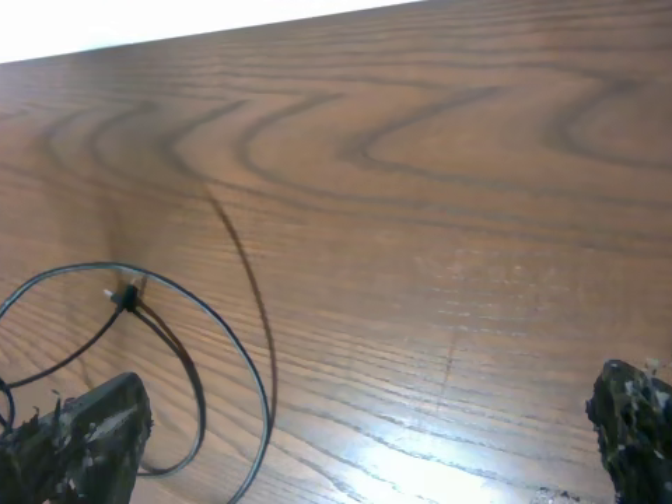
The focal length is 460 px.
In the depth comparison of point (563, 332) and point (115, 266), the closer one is point (563, 332).
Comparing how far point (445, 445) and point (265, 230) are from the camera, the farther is point (265, 230).
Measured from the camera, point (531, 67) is 274 millimetres away.
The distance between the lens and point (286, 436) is 340 millimetres.
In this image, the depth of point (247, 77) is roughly 384 millimetres.
